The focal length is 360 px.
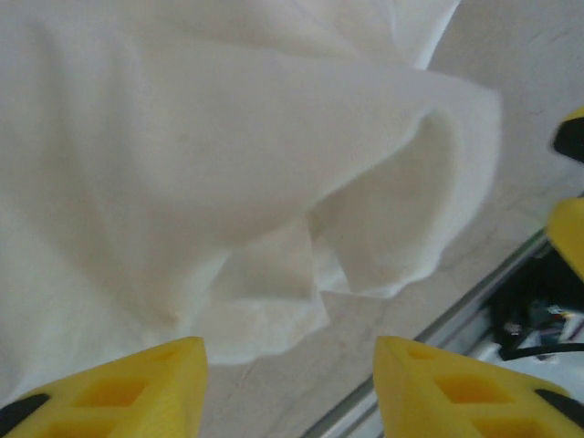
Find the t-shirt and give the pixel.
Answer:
(210,173)

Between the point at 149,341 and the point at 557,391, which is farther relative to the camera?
the point at 149,341

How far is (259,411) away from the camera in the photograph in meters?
0.211

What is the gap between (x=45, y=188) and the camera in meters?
0.143

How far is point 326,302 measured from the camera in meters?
0.225

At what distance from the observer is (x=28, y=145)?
13.9 cm

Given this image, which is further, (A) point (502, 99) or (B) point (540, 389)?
(A) point (502, 99)

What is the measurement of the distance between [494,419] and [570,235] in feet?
0.274

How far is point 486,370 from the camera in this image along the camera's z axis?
7.0 cm

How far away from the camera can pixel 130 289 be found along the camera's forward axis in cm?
16.5

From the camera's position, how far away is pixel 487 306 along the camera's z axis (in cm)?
32.4

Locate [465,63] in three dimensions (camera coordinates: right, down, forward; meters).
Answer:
(0.133, -0.117, 0.264)

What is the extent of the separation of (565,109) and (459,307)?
22.8cm

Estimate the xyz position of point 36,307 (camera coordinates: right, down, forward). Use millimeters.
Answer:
(-104, 36, 147)

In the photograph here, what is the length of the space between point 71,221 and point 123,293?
3.9 cm

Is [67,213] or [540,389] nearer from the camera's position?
[540,389]

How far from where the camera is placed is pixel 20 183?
0.456 feet

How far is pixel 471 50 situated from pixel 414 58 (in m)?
0.091
